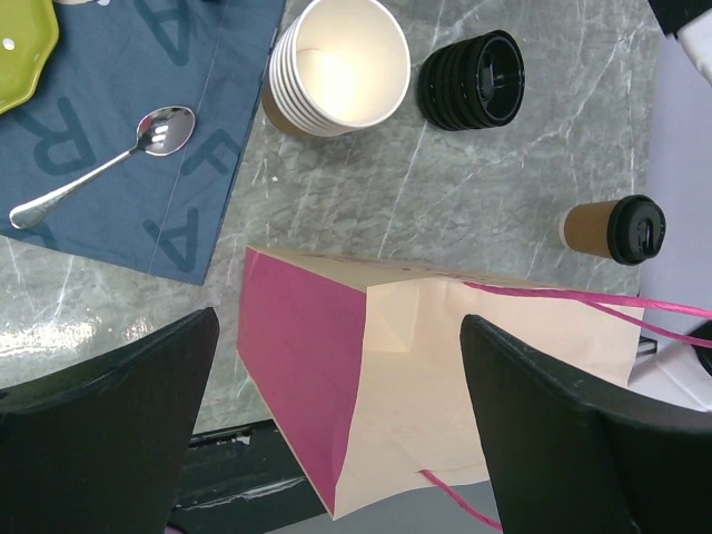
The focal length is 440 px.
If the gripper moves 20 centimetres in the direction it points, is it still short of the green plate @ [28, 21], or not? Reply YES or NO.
YES

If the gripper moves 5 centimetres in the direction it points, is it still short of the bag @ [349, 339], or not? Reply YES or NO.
NO

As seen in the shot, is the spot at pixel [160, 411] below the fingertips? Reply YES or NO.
YES.

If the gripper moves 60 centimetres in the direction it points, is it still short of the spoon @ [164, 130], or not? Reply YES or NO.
NO

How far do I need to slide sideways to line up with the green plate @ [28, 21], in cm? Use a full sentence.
Centering the tool tip on the green plate @ [28, 21] calls for a sideways translation of 24.8 centimetres to the left.

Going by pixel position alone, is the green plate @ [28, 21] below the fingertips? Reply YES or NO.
NO.

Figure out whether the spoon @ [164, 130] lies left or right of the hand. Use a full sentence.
The spoon @ [164, 130] is positioned to the gripper's left.

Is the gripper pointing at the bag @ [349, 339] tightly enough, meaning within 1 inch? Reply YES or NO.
NO

